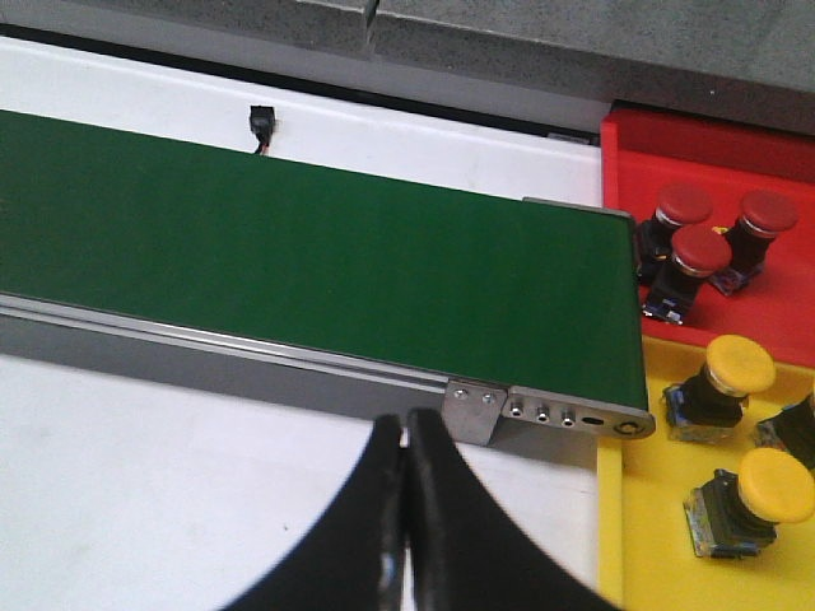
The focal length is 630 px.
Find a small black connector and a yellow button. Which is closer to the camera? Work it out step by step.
Small black connector: at (261, 117), depth ≈ 55.3 cm
Yellow button: at (777, 486), depth ≈ 30.9 cm
Comparison: 30.9 < 55.3
Answer: yellow button
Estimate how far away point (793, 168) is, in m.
0.561
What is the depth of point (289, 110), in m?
0.588
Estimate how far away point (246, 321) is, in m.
0.355
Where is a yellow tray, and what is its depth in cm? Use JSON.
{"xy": [650, 572], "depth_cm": 35.3}
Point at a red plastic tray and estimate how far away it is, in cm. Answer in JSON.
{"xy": [652, 149], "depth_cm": 57.5}
